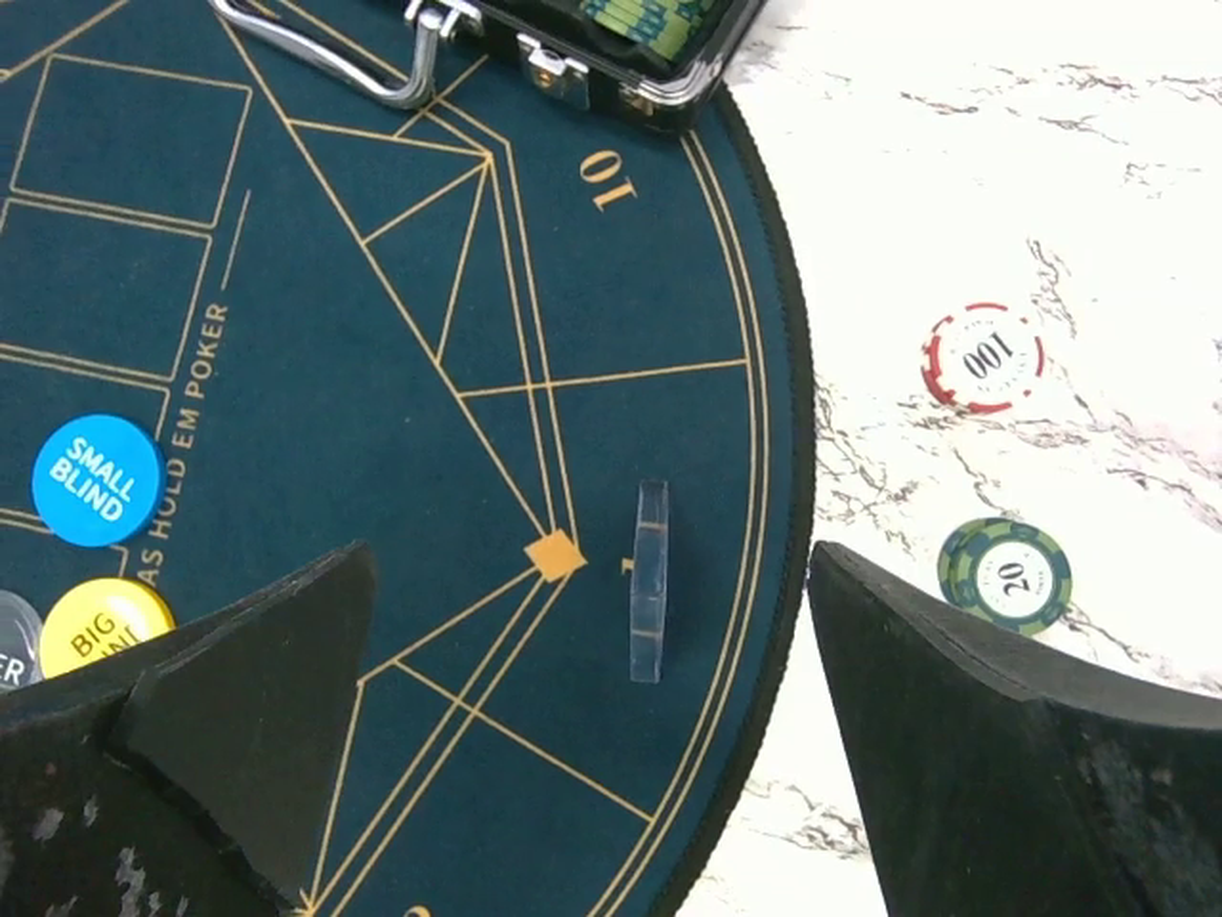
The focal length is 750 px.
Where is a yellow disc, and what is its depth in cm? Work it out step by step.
Pixel: (100, 619)
Endpoints: (41, 641), (158, 594)
Size in the image = √((158 - 41)² + (641 - 594)²) = 126 px
True size ≈ 4.8 cm
Distance = focal length · true size / size in the image = 750 · 4.8 / 126 = 28.6 cm
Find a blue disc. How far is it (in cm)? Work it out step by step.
Pixel: (100, 469)
Endpoints: (68, 541), (127, 423)
Size in the image = √((127 - 68)² + (541 - 423)²) = 132 px
True size ≈ 5.0 cm
Distance = focal length · true size / size in the image = 750 · 5.0 / 132 = 28.4 cm
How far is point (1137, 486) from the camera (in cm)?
27.1
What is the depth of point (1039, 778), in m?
0.067
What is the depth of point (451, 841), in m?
0.267
